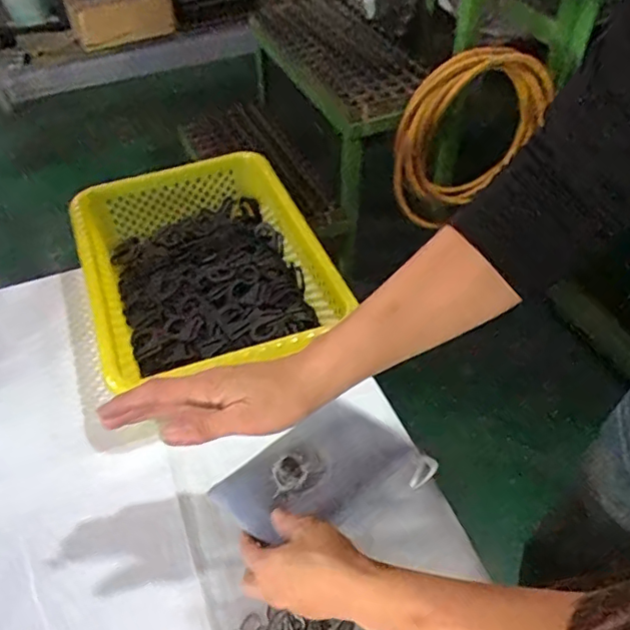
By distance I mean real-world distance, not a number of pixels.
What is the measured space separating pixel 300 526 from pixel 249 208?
504mm

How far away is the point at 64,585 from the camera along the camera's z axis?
17.99 inches

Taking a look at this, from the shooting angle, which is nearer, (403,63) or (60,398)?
(60,398)

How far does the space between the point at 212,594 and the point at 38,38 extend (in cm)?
239.5

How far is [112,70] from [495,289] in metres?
2.445

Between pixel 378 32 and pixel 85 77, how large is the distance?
42.88 inches

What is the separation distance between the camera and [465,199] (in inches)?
56.32

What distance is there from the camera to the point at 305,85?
1980mm

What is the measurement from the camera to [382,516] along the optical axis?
504 mm

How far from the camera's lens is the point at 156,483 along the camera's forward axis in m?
0.531

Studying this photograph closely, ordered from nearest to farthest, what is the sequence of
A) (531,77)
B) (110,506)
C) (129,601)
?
(129,601) < (110,506) < (531,77)

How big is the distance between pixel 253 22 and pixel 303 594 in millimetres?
1831

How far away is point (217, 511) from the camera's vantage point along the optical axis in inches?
19.56

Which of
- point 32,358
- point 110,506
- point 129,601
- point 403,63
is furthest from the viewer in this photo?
point 403,63

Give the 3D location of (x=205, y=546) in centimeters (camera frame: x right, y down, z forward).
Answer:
(-9.8, 20.8, 48.3)

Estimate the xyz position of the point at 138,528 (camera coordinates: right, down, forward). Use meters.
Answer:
(-0.164, 0.198, 0.498)

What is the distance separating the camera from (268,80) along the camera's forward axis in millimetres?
1873

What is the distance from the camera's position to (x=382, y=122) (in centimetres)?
133.0

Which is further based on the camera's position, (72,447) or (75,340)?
(75,340)

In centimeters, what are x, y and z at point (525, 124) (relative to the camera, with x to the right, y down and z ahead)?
(45.7, -40.8, 134.6)

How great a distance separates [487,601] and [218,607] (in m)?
0.246

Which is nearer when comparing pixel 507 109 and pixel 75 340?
pixel 75 340

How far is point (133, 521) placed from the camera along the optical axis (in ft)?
1.648
